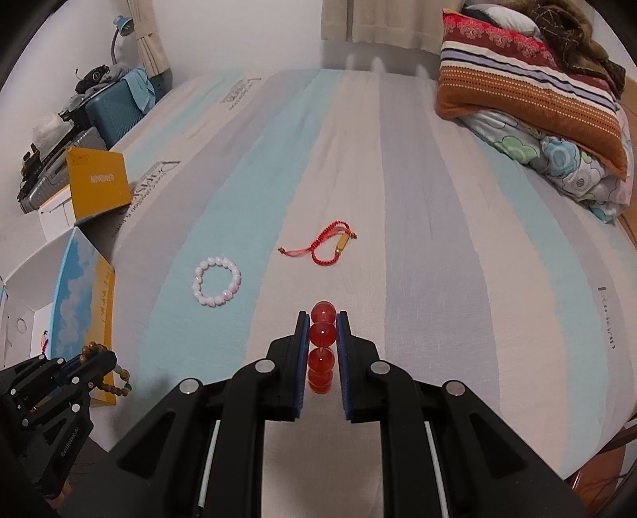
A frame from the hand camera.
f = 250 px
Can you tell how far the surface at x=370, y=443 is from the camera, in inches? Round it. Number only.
8
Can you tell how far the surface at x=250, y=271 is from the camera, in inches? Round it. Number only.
12
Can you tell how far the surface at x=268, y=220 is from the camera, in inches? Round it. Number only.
14
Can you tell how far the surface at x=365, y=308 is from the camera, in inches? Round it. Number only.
11
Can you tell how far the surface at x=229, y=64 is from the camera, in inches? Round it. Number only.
32
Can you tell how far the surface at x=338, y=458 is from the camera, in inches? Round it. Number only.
7
